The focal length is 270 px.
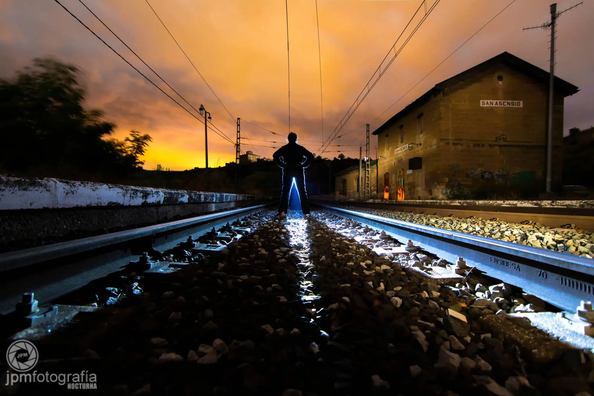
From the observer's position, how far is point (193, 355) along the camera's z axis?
3.97 ft

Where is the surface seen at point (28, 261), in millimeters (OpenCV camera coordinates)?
(-1540, 364, 1546)

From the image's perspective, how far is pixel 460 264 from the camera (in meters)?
2.61

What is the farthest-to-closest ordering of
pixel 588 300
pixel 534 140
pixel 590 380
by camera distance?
1. pixel 534 140
2. pixel 588 300
3. pixel 590 380

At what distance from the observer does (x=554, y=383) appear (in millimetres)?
1053

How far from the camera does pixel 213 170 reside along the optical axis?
35.9 m

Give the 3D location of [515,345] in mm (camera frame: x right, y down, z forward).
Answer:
(1071, 724, 1322)

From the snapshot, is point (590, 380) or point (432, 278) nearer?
point (590, 380)

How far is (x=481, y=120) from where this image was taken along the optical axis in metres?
21.8

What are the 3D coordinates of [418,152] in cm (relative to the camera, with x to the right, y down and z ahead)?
(1150, -429, 2544)

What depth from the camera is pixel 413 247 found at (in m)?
3.53

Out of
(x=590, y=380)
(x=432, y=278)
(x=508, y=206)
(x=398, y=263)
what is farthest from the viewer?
(x=508, y=206)

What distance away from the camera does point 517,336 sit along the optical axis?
4.62 ft

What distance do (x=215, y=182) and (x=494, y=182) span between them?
78.8 ft

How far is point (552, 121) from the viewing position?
16312 mm

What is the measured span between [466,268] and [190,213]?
6.32m

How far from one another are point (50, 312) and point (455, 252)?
11.5ft

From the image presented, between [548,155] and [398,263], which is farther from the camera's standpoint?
[548,155]

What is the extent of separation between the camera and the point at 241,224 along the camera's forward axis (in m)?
6.29

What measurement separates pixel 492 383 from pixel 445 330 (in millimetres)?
438

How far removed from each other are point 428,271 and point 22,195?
3.74 metres

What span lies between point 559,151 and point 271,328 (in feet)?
94.1
